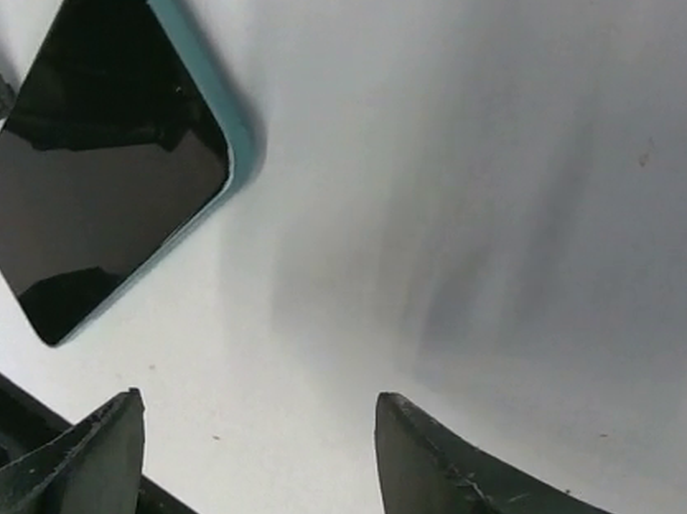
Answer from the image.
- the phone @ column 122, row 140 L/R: left
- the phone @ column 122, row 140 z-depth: 18 centimetres
